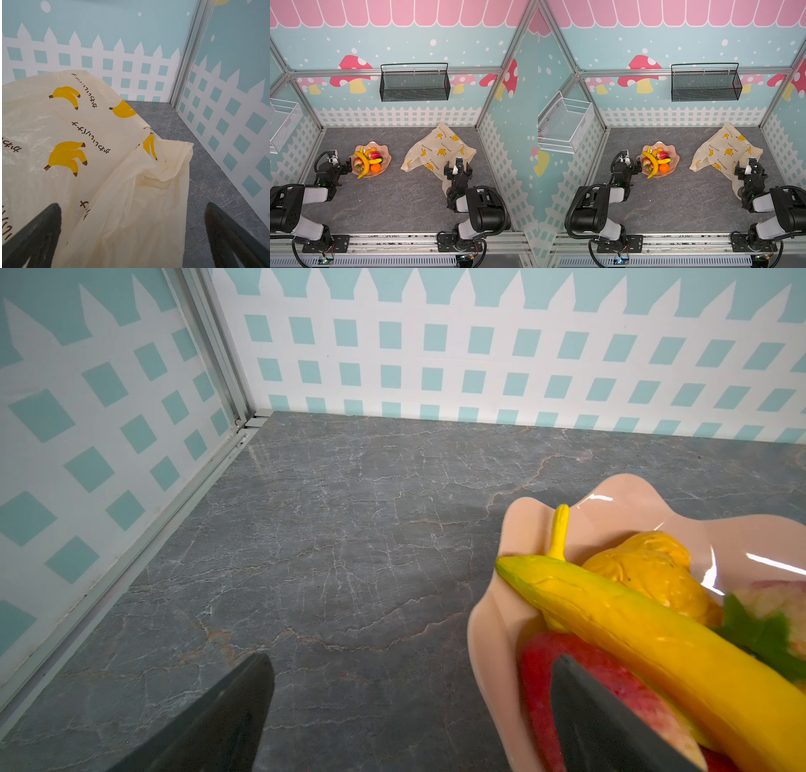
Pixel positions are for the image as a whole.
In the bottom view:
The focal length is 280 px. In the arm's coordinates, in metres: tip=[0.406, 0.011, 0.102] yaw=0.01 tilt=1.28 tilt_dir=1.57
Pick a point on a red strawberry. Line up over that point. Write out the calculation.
Red strawberry: at (535, 661)
Where the gripper would land: (400, 739)
Error right in the picture ≈ 0.067 m
Error up in the picture ≈ 0.021 m
Picture right, in the arm's axes = (cos(yaw), sin(yaw)) = (cos(0.01), sin(0.01)) = (1.000, 0.010)
Picture up, in the arm's axes = (-sin(yaw), cos(yaw)) = (-0.010, 1.000)
Move = error right × picture right + error up × picture up = 0.067 × (1.000, 0.010) + 0.021 × (-0.010, 1.000) = (0.067, 0.022) m
Goal = tip + move = (0.406, 0.011) + (0.067, 0.022) = (0.473, 0.033) m
Distance to move = √(0.067² + 0.022²) = 0.071 m
Lined up to begin with (within 0.02 m)? 0.071 ≥ 0.02, so no
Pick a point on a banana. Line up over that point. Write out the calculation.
Banana: at (655, 638)
Where the gripper would land: (400, 739)
Error right in the picture ≈ 0.106 m
Error up in the picture ≈ 0.018 m
Picture right, in the arm's axes = (cos(yaw), sin(yaw)) = (cos(0.01), sin(0.01)) = (1.000, 0.010)
Picture up, in the arm's axes = (-sin(yaw), cos(yaw)) = (-0.010, 1.000)
Move = error right × picture right + error up × picture up = 0.106 × (1.000, 0.010) + 0.018 × (-0.010, 1.000) = (0.106, 0.019) m
Goal = tip + move = (0.406, 0.011) + (0.106, 0.019) = (0.512, 0.030) m
Distance to move = √(0.106² + 0.019²) = 0.108 m
Lined up to begin with (within 0.02 m)? 0.108 ≥ 0.02, so no
